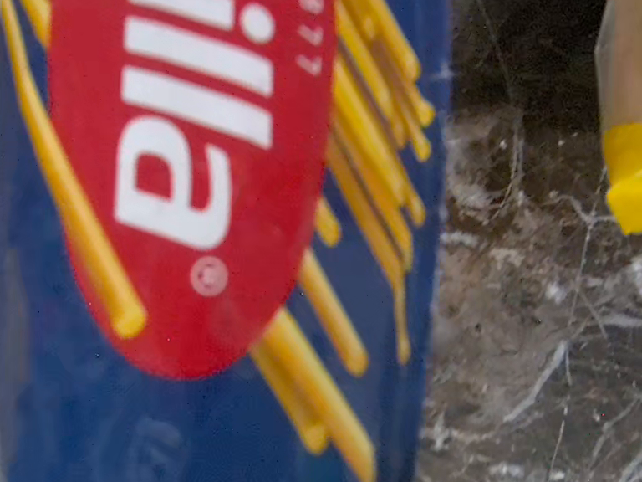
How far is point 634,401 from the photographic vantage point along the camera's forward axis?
27.3cm

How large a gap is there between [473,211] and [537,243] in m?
0.031

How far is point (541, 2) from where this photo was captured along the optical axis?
28.6 cm

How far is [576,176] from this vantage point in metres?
0.279

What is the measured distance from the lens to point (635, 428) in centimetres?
27.1

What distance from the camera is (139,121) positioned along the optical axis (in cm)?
5.5

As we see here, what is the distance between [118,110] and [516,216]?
234mm

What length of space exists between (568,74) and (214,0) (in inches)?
10.20

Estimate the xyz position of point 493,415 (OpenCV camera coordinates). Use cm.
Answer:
(6.7, 6.8, 25.0)

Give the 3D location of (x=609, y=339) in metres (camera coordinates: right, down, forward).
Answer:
(0.119, 0.040, 0.273)

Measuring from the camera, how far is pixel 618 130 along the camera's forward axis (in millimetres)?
184

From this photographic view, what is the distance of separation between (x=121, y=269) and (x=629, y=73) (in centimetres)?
17.8

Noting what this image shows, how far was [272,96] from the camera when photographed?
0.195 feet

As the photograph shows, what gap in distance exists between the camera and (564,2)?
0.953 feet

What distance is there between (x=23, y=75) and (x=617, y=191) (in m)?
0.166

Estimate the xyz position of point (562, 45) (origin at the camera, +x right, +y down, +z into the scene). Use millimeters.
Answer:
(104, -82, 287)

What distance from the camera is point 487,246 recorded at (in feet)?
0.852
